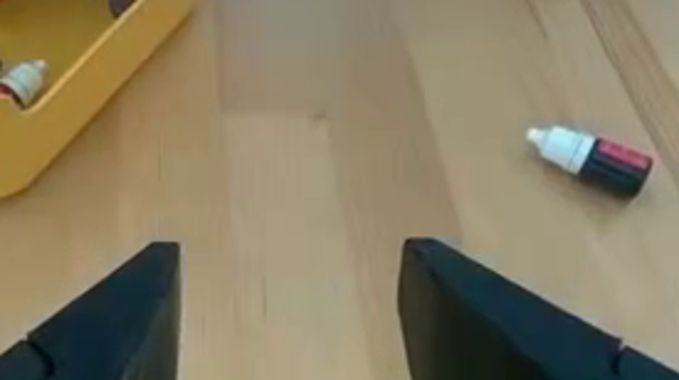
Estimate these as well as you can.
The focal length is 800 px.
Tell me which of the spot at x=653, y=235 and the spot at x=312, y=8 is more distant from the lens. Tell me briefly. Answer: The farther one is the spot at x=312, y=8.
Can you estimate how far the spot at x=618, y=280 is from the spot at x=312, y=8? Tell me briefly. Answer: My estimate is 19.1 centimeters.
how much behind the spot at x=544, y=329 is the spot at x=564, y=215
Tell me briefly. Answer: Just about 26.7 centimeters.
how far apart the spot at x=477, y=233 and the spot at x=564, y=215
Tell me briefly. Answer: That's roughly 3.8 centimeters.
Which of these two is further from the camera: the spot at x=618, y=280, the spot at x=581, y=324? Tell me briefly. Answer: I think the spot at x=618, y=280.
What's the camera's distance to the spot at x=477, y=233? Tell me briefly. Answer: Roughly 33.9 centimeters from the viewpoint.
